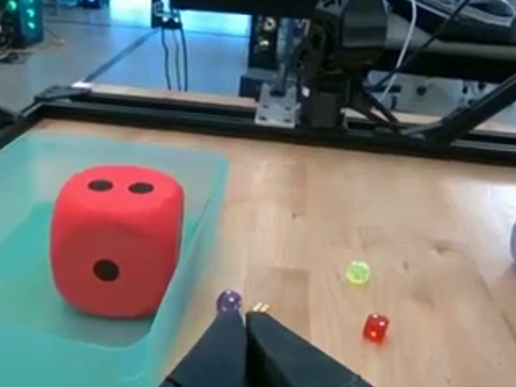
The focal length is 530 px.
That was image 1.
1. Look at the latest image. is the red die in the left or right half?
left
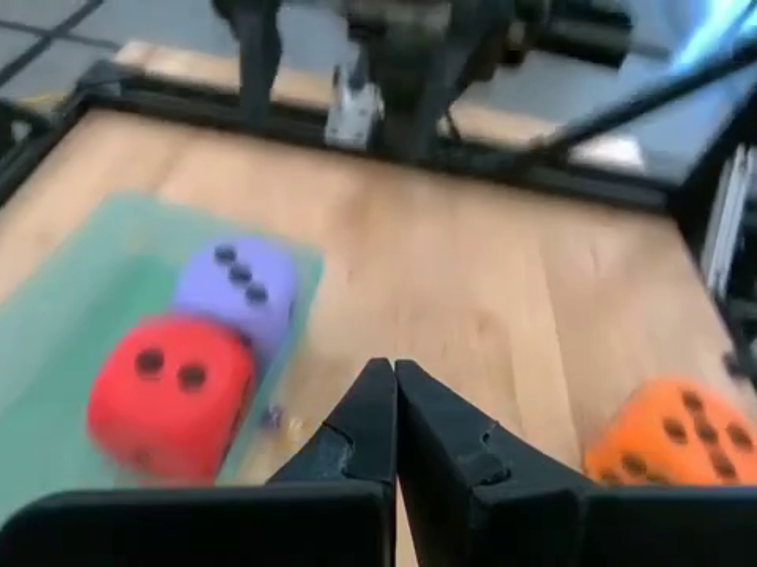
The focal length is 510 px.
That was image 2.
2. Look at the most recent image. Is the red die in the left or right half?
left
